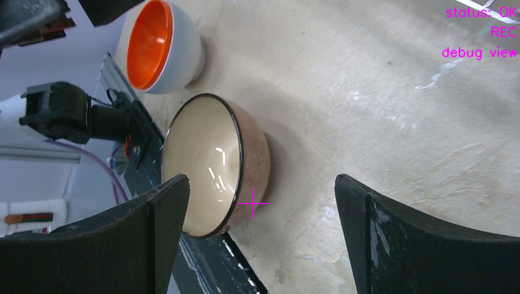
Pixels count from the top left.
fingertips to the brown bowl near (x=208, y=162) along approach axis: 0.103m
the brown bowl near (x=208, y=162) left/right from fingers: left by 0.064m
